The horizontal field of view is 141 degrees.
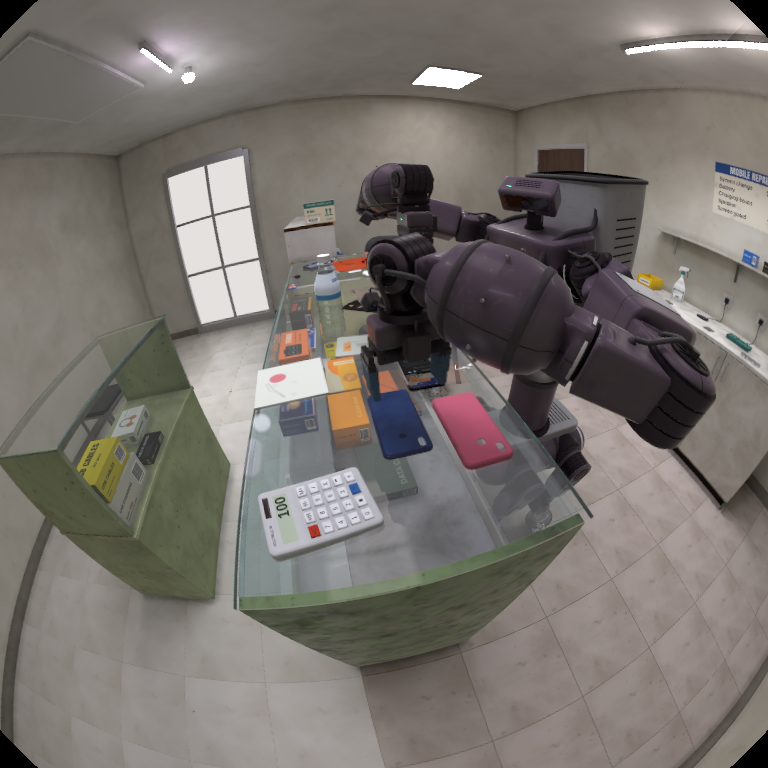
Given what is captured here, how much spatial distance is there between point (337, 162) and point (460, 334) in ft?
11.579

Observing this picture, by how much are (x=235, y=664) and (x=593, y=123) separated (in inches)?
179.37

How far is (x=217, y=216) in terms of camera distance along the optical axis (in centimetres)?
287.2

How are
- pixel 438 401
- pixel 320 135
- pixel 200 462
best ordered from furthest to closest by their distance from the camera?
1. pixel 320 135
2. pixel 200 462
3. pixel 438 401

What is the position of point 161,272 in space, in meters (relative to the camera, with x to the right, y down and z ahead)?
(-2.725, -1.366, 2.969)

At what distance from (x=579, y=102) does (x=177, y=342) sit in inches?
212.23

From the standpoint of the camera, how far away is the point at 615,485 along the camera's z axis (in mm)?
1381

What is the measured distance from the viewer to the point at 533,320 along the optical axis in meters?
0.241

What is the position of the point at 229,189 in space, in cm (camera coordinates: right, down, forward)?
(-174.2, -219.3, 273.6)

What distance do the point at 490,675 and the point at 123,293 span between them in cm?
433.8

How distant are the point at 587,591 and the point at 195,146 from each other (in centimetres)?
481.3

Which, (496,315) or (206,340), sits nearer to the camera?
(496,315)

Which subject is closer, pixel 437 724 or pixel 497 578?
pixel 497 578

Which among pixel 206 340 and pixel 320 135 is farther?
pixel 206 340

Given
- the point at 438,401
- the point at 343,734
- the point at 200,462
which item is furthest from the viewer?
the point at 200,462

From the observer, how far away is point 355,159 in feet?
9.286

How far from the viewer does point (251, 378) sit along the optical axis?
8.318ft

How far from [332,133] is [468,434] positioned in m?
3.600

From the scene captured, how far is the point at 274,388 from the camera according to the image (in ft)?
1.988

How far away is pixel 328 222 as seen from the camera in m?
1.581

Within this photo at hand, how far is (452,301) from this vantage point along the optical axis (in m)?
0.277

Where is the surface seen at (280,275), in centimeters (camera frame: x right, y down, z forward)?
(-123.0, -128.9, 341.2)

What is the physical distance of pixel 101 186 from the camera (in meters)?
1.852
